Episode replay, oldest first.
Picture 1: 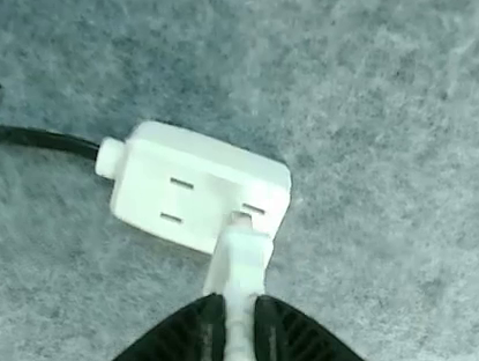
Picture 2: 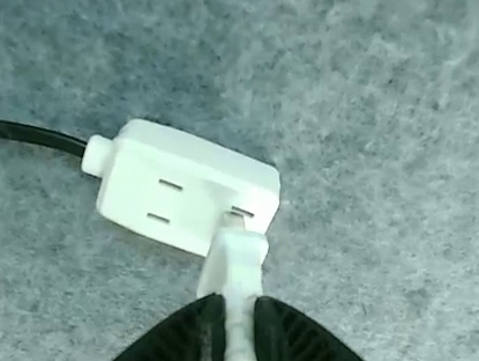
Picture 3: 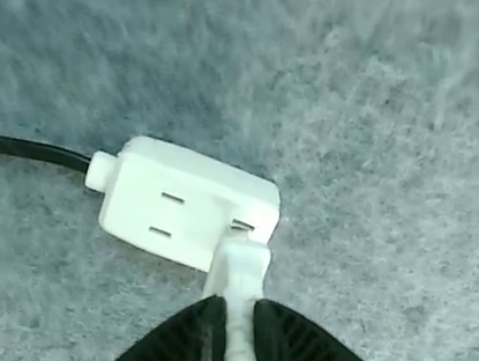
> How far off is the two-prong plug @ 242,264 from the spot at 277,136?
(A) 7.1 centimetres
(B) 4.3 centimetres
B
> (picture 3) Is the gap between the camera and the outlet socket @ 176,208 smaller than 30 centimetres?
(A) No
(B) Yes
B
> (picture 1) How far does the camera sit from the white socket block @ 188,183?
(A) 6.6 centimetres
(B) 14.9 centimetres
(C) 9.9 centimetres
B
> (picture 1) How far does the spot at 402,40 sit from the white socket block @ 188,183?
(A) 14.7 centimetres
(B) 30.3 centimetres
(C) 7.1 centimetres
C
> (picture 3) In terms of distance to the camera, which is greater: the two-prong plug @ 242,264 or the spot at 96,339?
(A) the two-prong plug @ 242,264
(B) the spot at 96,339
B
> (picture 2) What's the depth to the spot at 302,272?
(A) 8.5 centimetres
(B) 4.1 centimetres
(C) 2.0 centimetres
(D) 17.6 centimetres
D
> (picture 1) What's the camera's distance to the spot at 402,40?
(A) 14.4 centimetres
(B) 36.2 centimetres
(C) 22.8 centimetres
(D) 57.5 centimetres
A
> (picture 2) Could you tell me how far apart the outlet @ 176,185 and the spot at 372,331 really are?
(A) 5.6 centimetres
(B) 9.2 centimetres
B
